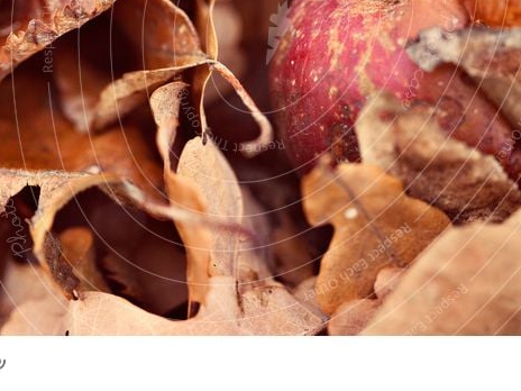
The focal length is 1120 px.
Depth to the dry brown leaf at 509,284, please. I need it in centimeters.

It's 17.8 centimeters away.

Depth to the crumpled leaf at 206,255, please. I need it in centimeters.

It's 19.0 centimeters away.

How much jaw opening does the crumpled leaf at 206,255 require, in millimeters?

Roughly 33 millimeters.

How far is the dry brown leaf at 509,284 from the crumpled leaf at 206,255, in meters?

Straight line: 0.050 meters.

